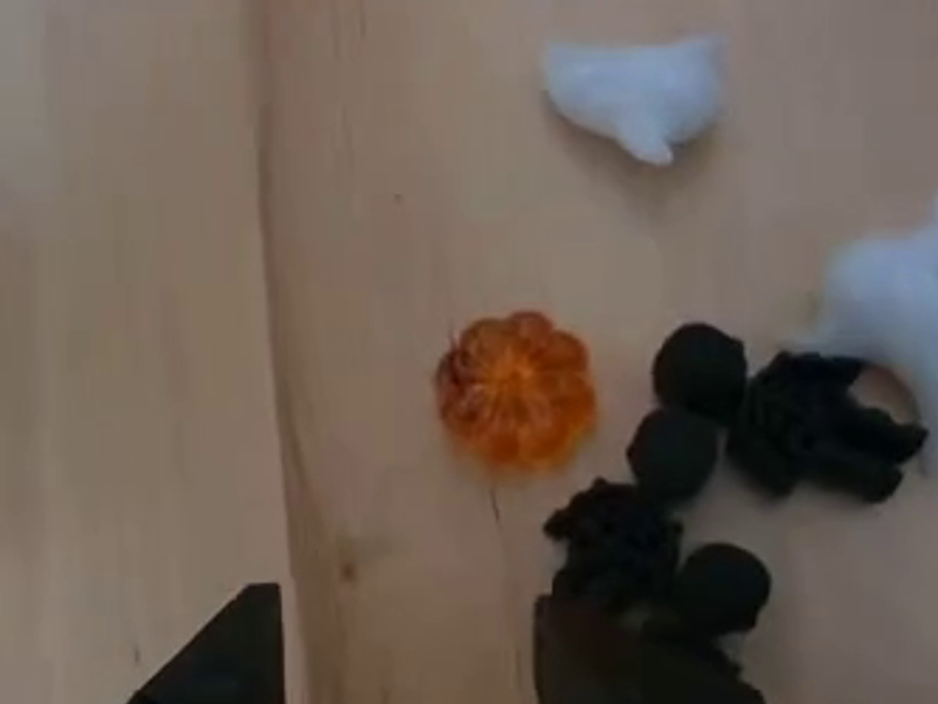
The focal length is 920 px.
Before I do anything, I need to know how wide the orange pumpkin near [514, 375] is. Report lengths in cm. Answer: Looks like 2.2 cm.
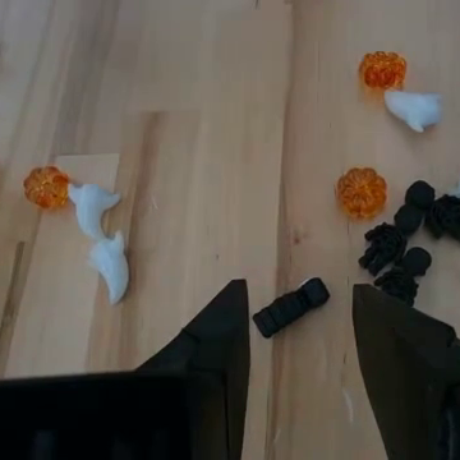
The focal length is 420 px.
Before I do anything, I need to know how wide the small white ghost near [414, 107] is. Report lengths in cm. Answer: Looks like 1.6 cm.
